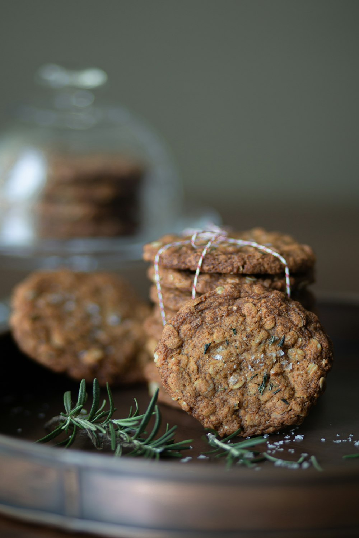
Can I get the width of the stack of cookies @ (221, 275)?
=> Roughly 8 cm.
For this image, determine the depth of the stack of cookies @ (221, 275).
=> Estimated at 41 cm.
